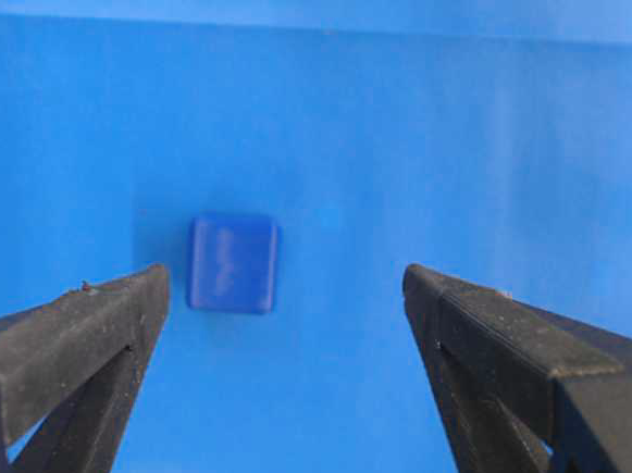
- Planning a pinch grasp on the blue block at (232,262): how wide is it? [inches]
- 1.5 in
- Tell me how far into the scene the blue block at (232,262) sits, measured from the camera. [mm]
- 296 mm
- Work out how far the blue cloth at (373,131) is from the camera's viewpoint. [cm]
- 33.2 cm
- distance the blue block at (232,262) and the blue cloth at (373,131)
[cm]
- 9.7 cm
